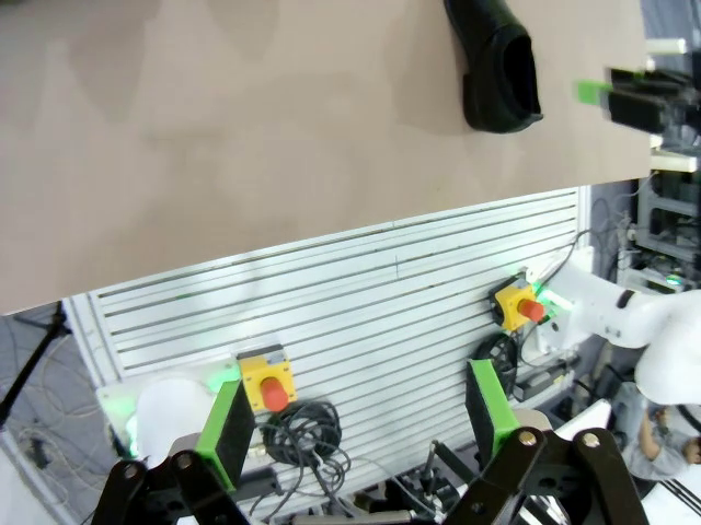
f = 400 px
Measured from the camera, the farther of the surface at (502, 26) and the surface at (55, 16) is the surface at (502, 26).
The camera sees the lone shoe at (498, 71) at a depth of 0.39 m.
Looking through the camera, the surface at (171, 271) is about 0.53 m away.
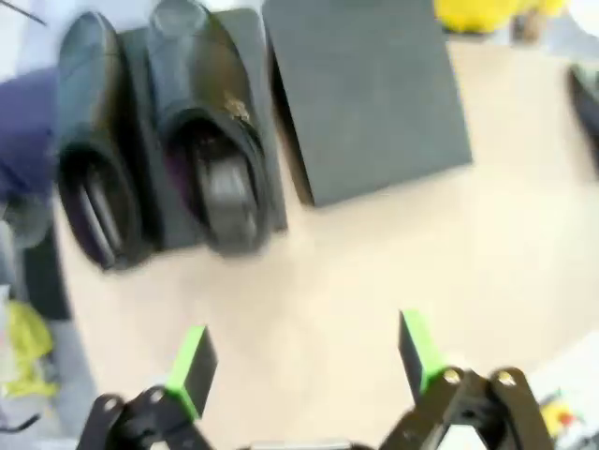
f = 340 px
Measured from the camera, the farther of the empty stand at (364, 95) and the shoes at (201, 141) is the empty stand.
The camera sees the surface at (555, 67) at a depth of 0.50 m.
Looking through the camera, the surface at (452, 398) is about 0.08 m away.
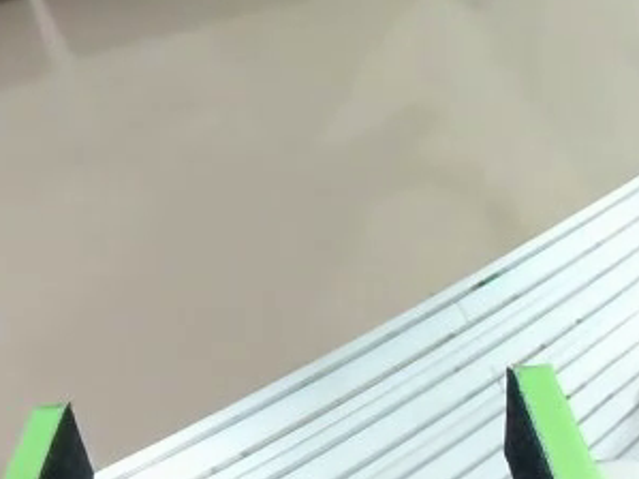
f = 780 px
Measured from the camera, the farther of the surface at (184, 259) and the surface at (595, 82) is the surface at (595, 82).
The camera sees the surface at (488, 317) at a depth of 0.78 m.
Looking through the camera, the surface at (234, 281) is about 0.55 m away.
